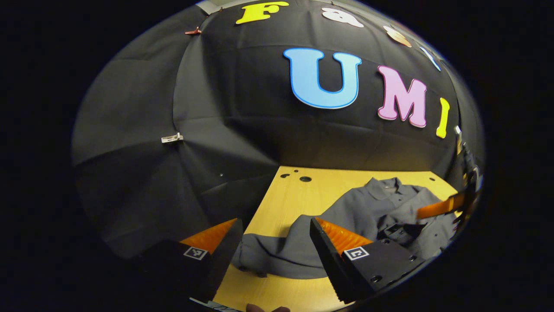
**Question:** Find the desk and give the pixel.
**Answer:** [294, 195]

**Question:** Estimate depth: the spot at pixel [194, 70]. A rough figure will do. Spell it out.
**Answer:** Forty-two centimetres.

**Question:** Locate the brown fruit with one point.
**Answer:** Brown fruit not found.

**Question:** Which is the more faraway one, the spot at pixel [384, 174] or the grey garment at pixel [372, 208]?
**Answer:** The spot at pixel [384, 174].

